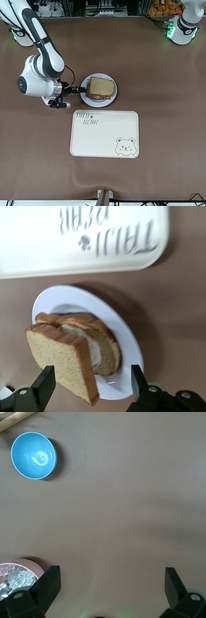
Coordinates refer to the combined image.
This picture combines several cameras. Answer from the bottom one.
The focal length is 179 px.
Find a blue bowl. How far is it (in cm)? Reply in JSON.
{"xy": [33, 455], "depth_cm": 55.8}
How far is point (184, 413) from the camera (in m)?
0.538
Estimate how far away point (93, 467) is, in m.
0.576
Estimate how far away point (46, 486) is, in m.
0.592
